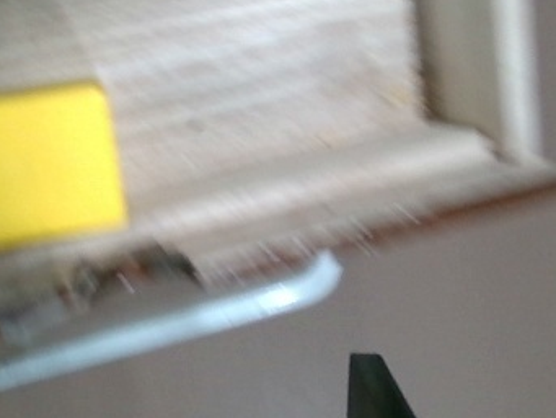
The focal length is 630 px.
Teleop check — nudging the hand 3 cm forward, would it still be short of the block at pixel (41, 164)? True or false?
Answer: true
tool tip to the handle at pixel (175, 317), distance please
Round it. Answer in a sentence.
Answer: The gap from the gripper tips to the handle at pixel (175, 317) is around 9 cm.
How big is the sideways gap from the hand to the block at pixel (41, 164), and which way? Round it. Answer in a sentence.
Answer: The side offset from the fingertips to the block at pixel (41, 164) works out to 5 cm left.
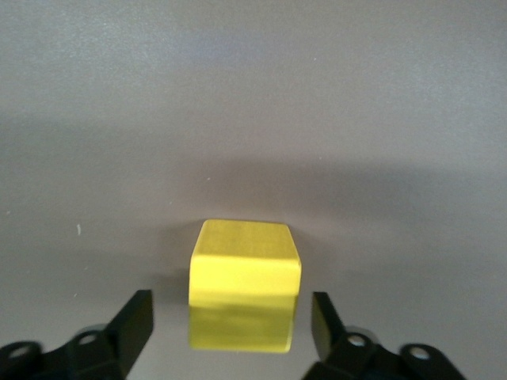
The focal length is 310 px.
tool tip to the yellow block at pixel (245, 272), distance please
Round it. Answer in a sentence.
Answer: The gap from the gripper tips to the yellow block at pixel (245, 272) is around 4 cm.
